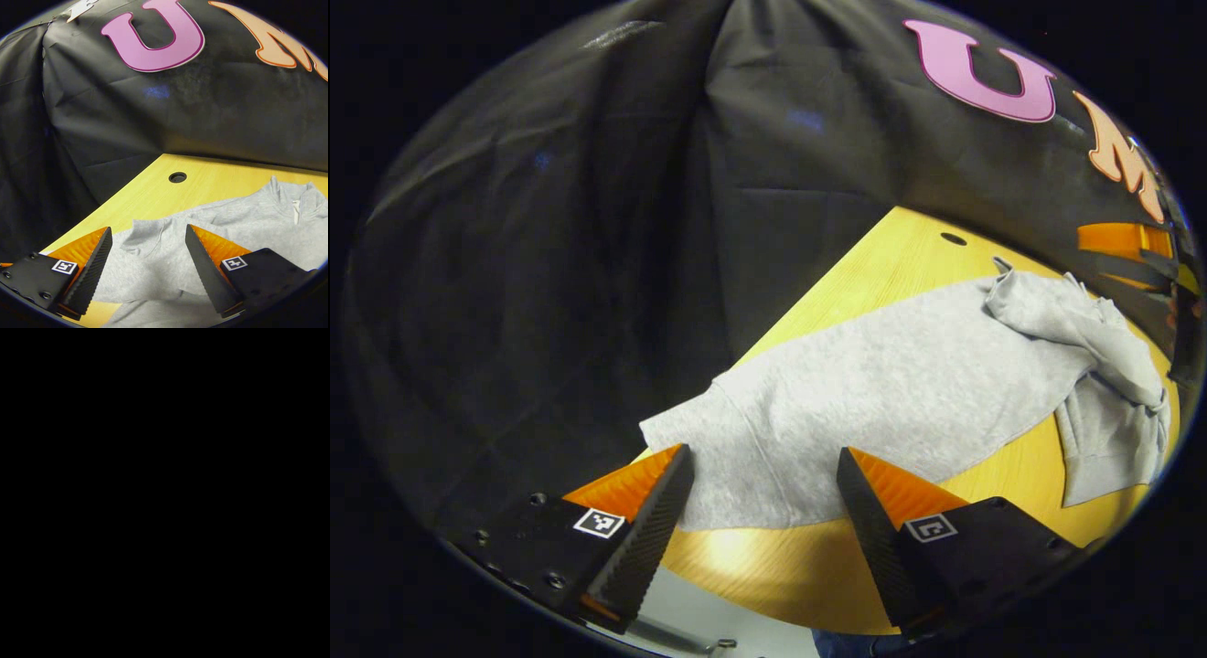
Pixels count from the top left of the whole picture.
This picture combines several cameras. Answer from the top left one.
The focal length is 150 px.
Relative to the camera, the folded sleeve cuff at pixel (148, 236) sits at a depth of 25.7 cm.
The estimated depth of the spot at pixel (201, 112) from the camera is 42.0 cm.
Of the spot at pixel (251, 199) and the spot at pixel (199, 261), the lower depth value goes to the spot at pixel (199, 261).
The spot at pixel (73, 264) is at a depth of 5.7 cm.
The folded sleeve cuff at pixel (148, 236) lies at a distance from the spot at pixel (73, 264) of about 22.2 cm.
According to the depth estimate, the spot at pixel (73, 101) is 53.2 cm from the camera.
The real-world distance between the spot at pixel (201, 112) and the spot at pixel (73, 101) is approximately 56.6 cm.
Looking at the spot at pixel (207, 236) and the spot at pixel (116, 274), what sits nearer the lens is the spot at pixel (207, 236).
